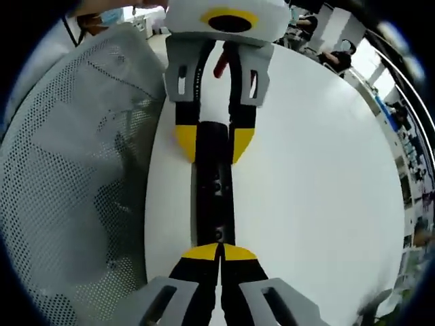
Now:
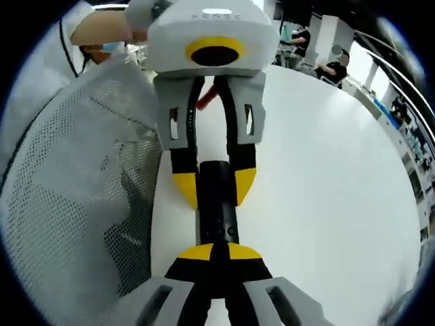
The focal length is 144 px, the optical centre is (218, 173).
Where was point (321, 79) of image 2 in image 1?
[324, 65]
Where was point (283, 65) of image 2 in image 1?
[285, 46]
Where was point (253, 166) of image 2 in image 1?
[252, 127]
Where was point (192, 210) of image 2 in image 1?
[189, 163]
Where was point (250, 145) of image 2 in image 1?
[252, 106]
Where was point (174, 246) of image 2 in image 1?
[170, 200]
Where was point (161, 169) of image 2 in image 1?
[160, 126]
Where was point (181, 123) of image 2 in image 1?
[189, 79]
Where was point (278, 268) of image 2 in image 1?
[269, 229]
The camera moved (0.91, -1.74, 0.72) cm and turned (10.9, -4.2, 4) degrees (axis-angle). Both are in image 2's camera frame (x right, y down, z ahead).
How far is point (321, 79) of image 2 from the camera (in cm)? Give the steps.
Same point in image 1: (324, 65)
Lens distortion: too large to triangulate
Depth by eye ≈ 118.3 cm
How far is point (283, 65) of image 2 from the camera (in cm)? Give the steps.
Same point in image 1: (285, 46)
Lens distortion: too large to triangulate
Depth by eye ≈ 143.5 cm
